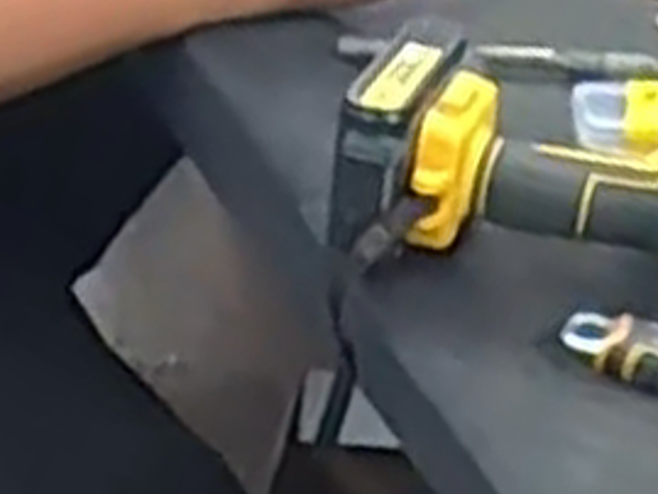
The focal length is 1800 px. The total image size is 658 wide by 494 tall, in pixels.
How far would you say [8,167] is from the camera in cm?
139.8

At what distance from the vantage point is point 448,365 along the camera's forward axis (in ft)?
2.300

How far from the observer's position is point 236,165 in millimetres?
901

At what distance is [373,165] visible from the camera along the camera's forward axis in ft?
2.320

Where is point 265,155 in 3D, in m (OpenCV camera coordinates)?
(-0.029, -0.043, 0.858)

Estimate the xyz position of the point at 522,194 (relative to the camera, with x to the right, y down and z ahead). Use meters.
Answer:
(0.078, -0.022, 0.729)

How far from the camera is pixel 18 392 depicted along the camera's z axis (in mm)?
1006

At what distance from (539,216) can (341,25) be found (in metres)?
0.233

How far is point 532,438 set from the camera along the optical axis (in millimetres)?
668

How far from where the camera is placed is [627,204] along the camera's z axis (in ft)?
2.348

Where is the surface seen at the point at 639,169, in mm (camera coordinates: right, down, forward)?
(127, -32, 732)

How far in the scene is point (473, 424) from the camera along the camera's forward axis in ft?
2.210

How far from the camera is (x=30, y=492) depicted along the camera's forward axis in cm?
102.1
